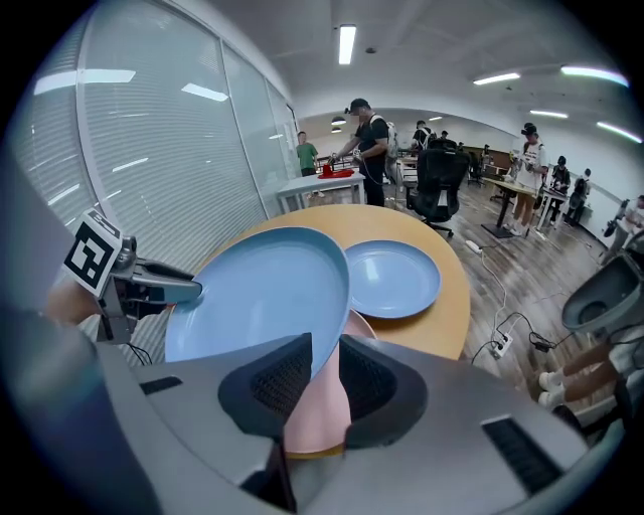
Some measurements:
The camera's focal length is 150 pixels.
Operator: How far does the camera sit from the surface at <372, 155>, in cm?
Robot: Close to 159.7 cm.
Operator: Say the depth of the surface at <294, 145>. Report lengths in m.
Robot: Somewhere near 2.803 m.
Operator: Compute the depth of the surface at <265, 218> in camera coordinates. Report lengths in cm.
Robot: The camera is 136.5 cm from the surface at <265, 218>.
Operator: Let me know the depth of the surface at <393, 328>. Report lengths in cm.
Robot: The camera is 25.3 cm from the surface at <393, 328>.
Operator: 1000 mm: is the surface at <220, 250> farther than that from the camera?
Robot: no
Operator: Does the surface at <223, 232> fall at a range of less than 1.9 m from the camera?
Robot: yes
